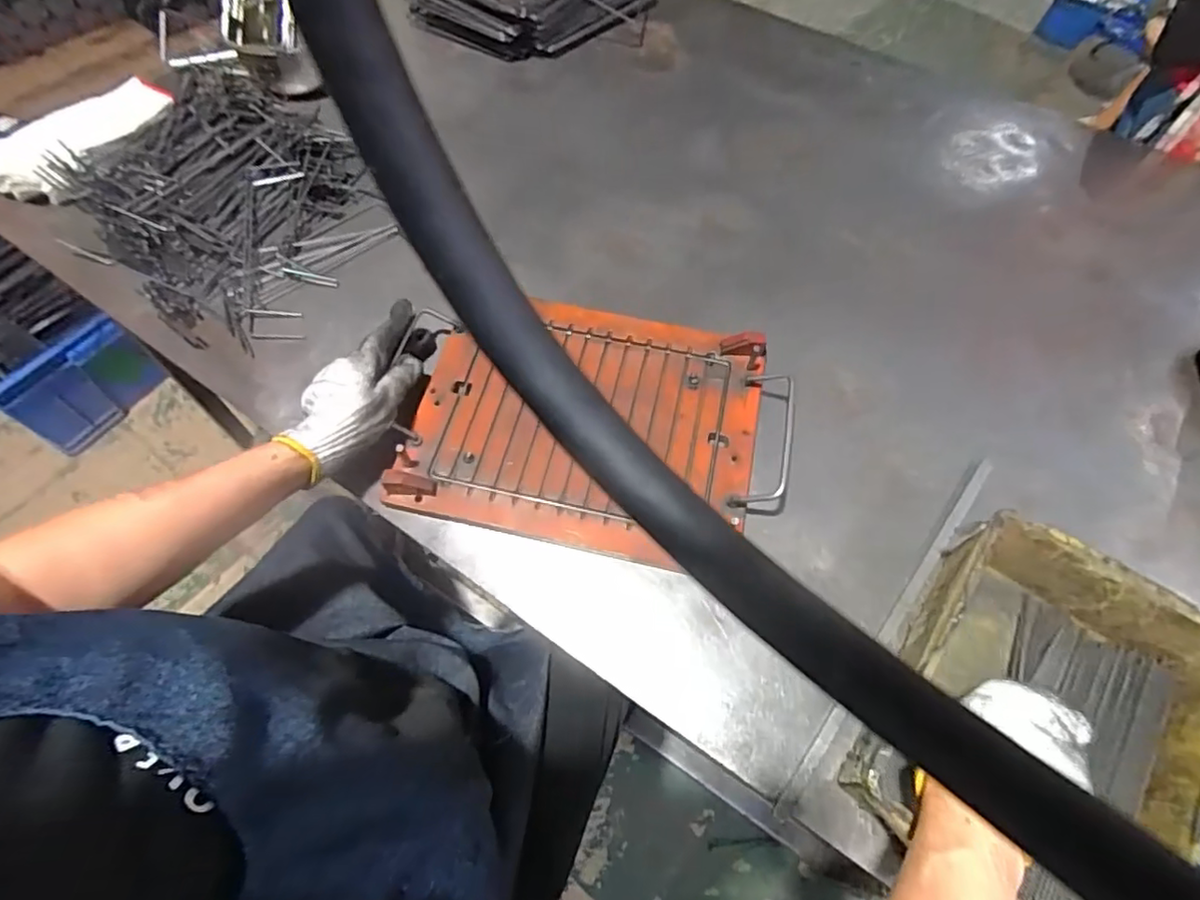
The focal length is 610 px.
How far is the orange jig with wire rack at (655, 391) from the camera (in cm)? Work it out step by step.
Opposite edges: (411, 417), (788, 474)
True size ≈ 34.7 cm
Size in pixels = √((788 − 411)² + (474 − 417)²) = 381 px
Depth = focal length × true size / size in pixels = 610 × 34.7 / 381 = 55.6 cm
